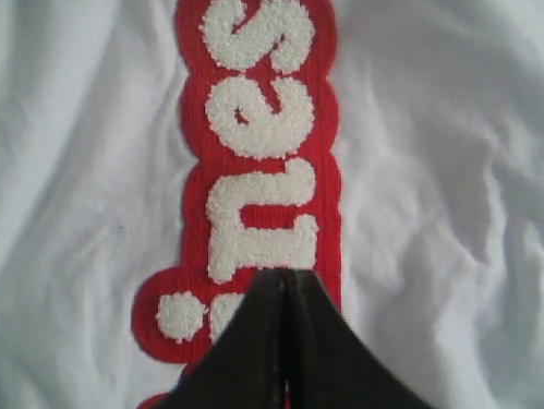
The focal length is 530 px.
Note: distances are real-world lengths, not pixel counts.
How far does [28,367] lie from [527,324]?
0.636ft

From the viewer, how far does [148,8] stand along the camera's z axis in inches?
8.18

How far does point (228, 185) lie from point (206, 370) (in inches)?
5.28

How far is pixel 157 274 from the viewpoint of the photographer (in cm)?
20.9

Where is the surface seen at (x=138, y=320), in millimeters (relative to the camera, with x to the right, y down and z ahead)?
(-50, 43, 208)

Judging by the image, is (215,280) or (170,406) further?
(215,280)

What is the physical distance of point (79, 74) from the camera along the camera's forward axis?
0.669 ft

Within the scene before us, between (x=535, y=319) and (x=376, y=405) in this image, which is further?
(x=535, y=319)

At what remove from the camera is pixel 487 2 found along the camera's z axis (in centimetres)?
21.2

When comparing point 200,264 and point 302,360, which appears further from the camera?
point 200,264

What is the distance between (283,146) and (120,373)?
10.5cm

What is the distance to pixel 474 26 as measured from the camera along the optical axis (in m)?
0.213

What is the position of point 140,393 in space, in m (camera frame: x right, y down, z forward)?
(-0.049, 0.070, 0.208)

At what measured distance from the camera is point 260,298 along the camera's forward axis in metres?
0.102

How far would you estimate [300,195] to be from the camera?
21.4 centimetres

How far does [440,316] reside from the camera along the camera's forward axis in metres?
0.217

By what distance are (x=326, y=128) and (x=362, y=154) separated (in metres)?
0.018

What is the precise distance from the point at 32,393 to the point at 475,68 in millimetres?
211

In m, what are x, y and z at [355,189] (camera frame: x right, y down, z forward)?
(0.034, -0.006, 0.219)

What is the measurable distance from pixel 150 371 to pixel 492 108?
17.0cm

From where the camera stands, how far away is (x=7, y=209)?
7.98 inches
